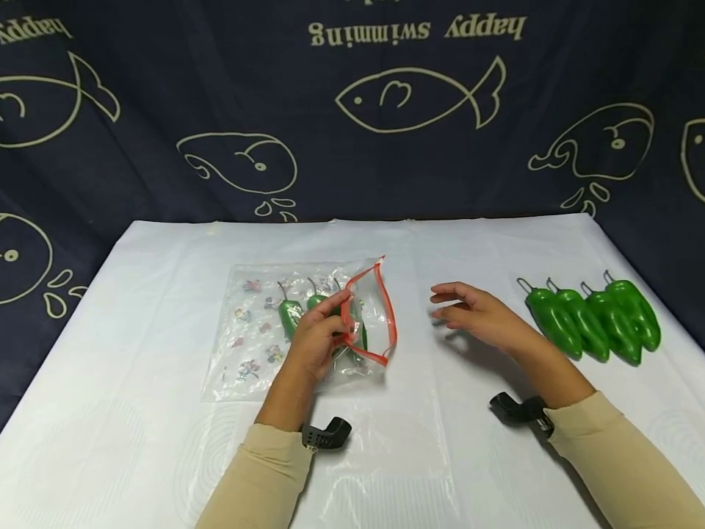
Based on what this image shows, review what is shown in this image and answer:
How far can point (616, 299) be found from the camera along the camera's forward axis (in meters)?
0.57

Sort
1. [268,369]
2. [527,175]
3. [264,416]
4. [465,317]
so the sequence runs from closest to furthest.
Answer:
[264,416]
[465,317]
[268,369]
[527,175]

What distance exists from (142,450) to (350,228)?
536mm

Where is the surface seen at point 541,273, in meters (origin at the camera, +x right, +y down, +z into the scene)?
(0.333, 0.018, 0.633)

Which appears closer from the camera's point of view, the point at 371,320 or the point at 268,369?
the point at 268,369

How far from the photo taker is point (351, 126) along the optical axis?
52.7 centimetres

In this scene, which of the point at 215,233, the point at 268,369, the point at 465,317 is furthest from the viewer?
the point at 215,233

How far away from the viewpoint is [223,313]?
1.852ft

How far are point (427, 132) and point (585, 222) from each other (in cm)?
42.4

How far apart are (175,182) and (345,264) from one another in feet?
1.22

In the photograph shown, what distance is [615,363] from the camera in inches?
20.35

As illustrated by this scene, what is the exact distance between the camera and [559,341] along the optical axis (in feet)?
1.74

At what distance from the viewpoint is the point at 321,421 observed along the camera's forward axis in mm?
455

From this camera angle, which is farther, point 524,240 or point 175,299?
point 524,240

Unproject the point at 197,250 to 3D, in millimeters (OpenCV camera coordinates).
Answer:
(-314, -31, 677)

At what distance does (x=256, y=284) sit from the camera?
0.60m

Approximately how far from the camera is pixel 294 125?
1.723 ft

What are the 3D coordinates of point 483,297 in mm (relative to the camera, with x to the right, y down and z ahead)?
(172, 48, 466)

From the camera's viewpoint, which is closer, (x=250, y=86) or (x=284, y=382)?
(x=284, y=382)

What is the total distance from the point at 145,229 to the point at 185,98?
0.37 m

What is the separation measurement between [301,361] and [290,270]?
24.2 centimetres

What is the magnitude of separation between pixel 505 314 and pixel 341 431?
25.1 cm

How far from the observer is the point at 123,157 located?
23.99 inches
